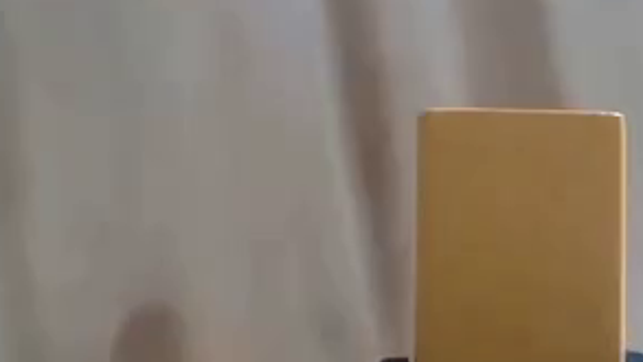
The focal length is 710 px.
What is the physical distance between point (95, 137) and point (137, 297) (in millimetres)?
44

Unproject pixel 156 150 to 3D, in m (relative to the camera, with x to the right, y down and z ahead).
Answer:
(-0.044, -0.008, 0.206)

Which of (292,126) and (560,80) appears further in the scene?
(560,80)

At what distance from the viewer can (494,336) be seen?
0.092 metres

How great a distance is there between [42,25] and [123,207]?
52 millimetres

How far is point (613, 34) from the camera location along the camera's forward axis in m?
0.273

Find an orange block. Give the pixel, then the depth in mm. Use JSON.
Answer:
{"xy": [519, 288], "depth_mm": 93}

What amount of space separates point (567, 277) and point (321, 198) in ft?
0.425

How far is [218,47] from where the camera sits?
220 mm

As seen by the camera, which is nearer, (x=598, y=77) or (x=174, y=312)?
(x=174, y=312)

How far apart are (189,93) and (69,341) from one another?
0.075 m

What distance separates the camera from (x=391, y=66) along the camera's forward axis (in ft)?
0.777

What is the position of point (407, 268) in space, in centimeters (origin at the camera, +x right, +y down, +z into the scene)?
(2.7, 2.7, 22.0)

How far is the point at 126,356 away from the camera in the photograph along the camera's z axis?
0.619 ft

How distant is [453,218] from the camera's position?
3.80 inches

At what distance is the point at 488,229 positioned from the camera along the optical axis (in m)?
0.095

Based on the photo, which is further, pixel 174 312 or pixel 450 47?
pixel 450 47

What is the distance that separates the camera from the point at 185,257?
20.0 centimetres
